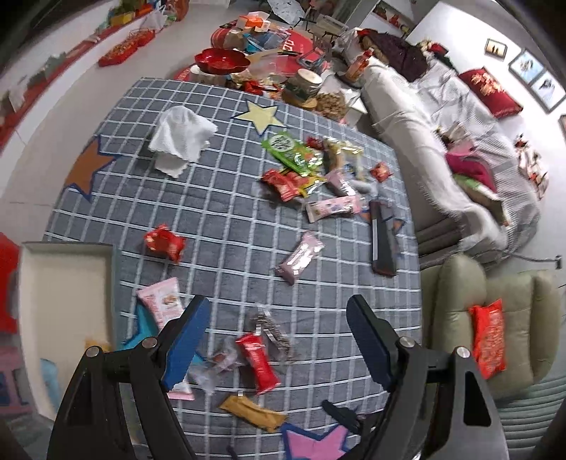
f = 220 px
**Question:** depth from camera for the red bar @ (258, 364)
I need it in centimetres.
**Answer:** About 24.7 centimetres from the camera.

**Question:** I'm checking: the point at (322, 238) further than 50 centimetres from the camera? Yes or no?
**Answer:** No

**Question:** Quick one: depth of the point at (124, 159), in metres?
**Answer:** Around 0.289 metres.

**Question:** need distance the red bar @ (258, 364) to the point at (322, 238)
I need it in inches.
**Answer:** 8.9 inches or so.

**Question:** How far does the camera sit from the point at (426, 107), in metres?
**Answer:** Roughly 1.306 metres.

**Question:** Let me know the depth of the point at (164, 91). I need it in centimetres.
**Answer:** Looks like 35.9 centimetres.

